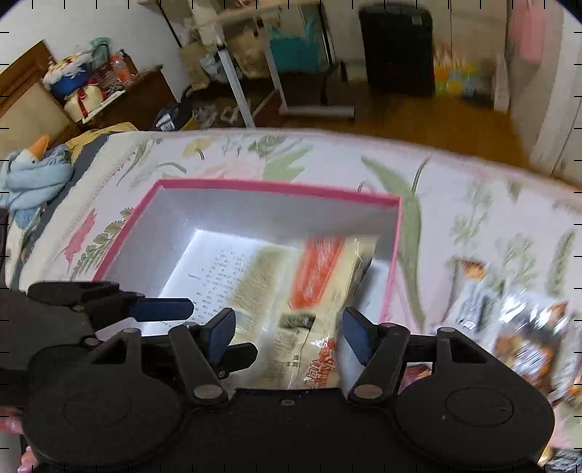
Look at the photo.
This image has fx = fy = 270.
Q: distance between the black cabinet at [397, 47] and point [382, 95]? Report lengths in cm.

30.1 centimeters

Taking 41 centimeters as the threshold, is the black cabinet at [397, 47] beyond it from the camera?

Yes

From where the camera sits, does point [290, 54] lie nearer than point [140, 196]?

No

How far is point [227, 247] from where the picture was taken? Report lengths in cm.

35.6 centimeters

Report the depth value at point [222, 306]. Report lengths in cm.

30.9 centimeters

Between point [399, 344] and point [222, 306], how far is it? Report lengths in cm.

25.7 centimeters

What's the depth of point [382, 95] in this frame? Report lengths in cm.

122.2 centimeters

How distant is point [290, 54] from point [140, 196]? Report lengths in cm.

113.1 centimeters

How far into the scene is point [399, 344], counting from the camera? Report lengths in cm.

8.0 centimeters

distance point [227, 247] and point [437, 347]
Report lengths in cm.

31.1 centimeters

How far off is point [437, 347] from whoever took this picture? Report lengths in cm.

7.6 centimeters

